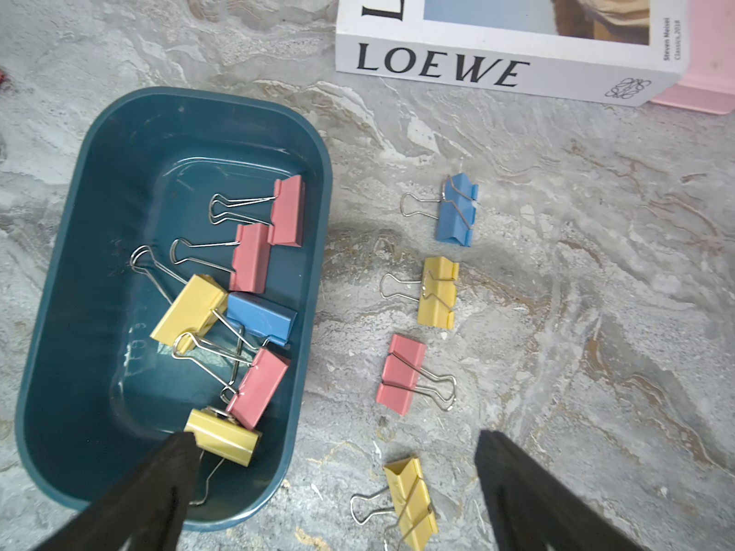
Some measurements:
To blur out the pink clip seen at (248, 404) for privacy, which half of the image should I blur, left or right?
left
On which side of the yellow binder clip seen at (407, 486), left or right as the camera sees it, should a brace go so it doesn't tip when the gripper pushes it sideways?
right
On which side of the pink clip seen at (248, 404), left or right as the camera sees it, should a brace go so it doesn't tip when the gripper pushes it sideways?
left
